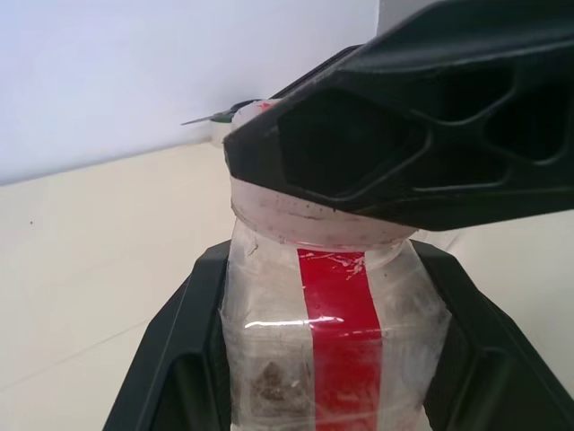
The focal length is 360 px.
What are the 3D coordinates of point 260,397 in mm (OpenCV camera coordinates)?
(-5, 33, 64)

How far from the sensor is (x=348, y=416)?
65 millimetres

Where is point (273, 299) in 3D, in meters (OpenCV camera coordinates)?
(-0.002, 0.014, 0.061)

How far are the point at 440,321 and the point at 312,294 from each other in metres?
0.023

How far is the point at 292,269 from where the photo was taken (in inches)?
2.50

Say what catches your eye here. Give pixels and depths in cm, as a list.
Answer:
- bottle (332,351): 5.8 cm

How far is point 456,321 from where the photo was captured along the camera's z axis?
0.198 ft

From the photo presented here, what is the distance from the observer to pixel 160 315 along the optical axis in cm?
6.6

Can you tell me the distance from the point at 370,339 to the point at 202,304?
0.030 metres

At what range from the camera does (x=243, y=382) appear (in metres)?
0.064

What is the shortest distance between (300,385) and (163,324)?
27 millimetres

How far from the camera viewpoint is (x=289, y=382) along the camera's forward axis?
62mm

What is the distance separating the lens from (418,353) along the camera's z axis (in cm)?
6.1

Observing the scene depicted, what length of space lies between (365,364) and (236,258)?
30mm

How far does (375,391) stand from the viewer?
0.205ft
